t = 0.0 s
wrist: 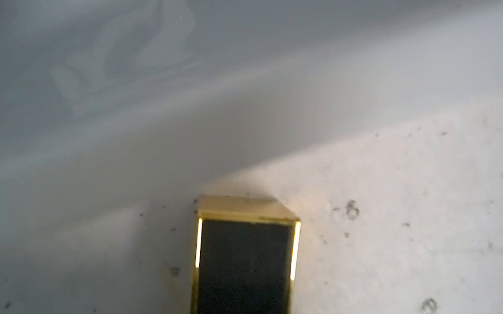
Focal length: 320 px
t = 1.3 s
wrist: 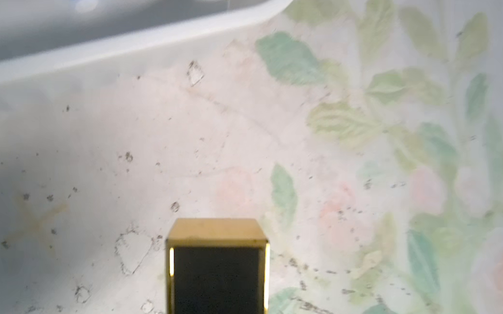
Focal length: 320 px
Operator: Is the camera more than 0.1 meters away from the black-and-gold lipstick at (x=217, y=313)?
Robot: No
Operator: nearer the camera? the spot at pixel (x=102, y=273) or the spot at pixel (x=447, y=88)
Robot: The spot at pixel (x=102, y=273) sits closer.
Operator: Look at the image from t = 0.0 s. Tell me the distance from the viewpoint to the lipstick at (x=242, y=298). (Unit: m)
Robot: Estimated at 0.072 meters.
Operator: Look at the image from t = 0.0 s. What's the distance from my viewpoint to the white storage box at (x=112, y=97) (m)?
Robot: That's 0.083 meters.
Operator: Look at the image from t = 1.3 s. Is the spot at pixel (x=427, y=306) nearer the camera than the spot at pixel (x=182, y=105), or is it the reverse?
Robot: The spot at pixel (x=182, y=105) is closer to the camera.
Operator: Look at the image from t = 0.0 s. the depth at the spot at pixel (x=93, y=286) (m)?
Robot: It's 0.085 meters away.
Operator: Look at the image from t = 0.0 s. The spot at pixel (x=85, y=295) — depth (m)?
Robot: Roughly 0.085 meters from the viewpoint.
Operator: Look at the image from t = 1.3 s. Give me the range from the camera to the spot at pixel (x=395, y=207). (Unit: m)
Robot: I'd estimate 0.234 meters.
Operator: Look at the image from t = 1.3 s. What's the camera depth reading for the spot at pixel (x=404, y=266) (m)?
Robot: Somewhere near 0.234 meters.
